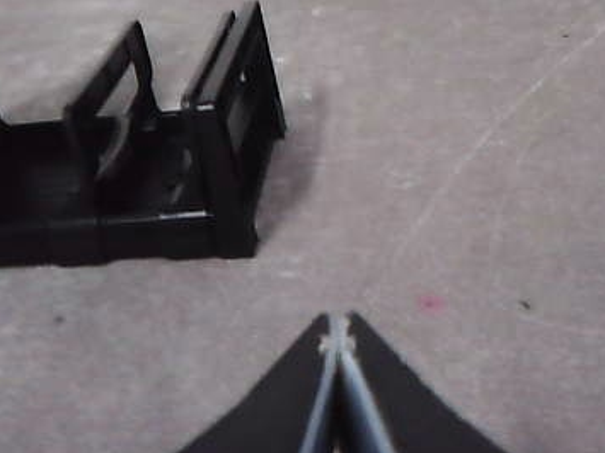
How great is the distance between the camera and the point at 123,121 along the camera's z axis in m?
0.422

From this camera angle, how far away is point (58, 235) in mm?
364

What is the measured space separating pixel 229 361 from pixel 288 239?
0.077 metres

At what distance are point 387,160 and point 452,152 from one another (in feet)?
0.111

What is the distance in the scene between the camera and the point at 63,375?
0.313 m

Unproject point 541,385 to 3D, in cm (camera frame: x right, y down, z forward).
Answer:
(8.3, 5.5, 26.7)

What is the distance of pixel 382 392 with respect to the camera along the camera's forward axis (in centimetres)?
10.0

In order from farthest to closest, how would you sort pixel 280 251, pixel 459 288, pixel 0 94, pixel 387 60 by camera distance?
1. pixel 0 94
2. pixel 387 60
3. pixel 280 251
4. pixel 459 288

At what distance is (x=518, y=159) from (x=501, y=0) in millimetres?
214

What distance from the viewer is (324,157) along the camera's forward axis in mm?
412

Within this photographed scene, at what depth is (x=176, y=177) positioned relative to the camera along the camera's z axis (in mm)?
401

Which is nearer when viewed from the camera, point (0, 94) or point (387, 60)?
point (387, 60)

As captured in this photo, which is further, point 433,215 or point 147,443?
point 433,215

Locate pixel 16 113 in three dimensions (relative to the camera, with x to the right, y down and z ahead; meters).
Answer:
(-0.192, -0.077, 0.524)

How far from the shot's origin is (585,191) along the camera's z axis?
1.146 feet

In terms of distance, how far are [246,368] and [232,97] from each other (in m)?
0.122

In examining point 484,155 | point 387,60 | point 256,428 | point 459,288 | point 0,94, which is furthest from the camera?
point 0,94

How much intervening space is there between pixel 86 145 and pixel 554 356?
0.216 meters

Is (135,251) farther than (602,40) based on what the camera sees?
No

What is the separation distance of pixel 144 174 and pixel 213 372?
14.9cm

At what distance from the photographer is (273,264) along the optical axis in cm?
34.7

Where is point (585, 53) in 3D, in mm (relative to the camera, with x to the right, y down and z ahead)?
(172, -106, 457)

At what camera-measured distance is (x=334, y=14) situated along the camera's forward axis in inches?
22.59
